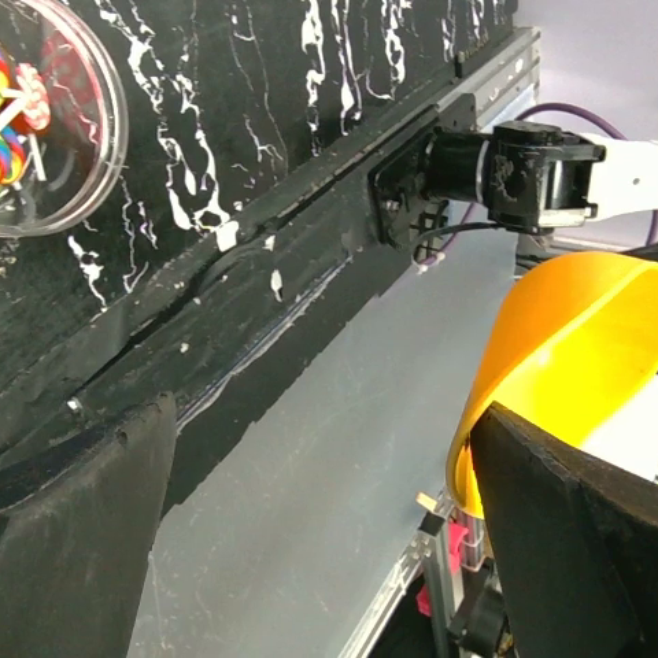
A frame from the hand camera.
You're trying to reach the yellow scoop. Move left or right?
right
